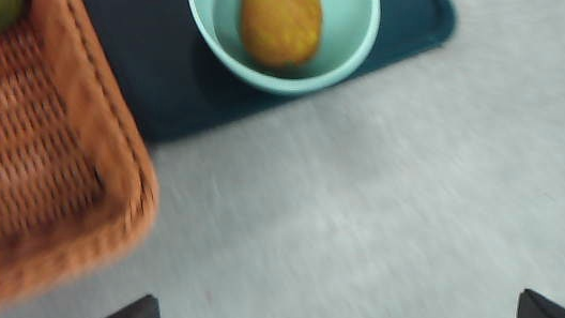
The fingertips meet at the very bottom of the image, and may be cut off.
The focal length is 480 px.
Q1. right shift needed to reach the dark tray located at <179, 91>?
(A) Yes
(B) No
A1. (B)

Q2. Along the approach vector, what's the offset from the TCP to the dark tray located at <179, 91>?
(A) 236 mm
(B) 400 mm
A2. (A)

